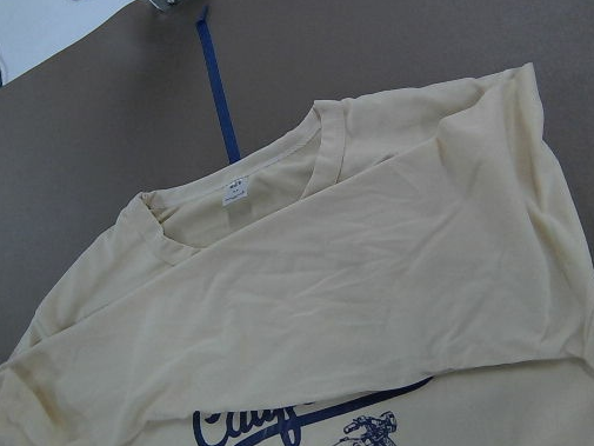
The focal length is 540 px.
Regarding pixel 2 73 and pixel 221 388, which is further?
pixel 2 73

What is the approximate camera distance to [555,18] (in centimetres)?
35.5

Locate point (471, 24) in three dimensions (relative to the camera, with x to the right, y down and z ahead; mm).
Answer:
(120, -137, 376)

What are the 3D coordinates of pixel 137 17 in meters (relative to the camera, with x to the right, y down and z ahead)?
(-0.150, -0.193, 0.501)

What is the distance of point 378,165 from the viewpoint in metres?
0.374

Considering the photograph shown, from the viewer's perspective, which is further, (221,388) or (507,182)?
(221,388)

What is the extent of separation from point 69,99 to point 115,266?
0.608 feet

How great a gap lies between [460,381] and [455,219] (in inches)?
3.87

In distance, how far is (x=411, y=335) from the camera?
340 mm

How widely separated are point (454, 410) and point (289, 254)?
144 millimetres

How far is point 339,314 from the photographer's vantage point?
361mm

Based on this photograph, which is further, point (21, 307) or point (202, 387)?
point (21, 307)

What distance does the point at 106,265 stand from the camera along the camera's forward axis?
444 mm

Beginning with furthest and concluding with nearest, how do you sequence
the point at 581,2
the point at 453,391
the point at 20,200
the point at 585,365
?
the point at 20,200, the point at 581,2, the point at 453,391, the point at 585,365

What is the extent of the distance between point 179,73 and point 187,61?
0.012 metres

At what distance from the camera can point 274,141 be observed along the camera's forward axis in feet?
1.365

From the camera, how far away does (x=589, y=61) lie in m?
0.341

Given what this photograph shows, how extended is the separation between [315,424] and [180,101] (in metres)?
0.280

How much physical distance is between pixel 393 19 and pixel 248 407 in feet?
0.965

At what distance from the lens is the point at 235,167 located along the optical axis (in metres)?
0.422

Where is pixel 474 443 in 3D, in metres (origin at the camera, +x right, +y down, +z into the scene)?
(0.101, 0.125, 0.315)

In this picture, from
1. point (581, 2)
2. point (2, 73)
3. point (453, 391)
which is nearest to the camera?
point (453, 391)

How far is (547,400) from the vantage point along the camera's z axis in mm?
306
